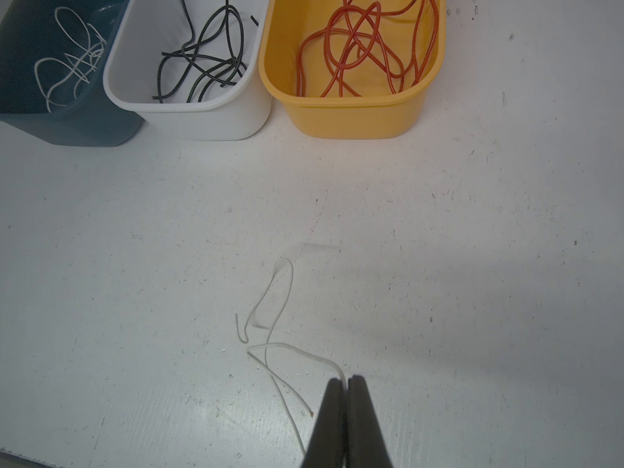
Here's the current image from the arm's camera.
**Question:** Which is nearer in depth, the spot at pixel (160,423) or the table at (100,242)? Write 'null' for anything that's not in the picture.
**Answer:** The spot at pixel (160,423)

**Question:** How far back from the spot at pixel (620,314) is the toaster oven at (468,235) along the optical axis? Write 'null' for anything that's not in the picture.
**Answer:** null

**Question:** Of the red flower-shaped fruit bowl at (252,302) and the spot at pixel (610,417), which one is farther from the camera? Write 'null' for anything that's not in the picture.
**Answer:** null

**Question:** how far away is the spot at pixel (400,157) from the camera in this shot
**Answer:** 26.9 cm

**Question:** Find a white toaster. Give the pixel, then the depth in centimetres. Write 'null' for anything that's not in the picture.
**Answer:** null

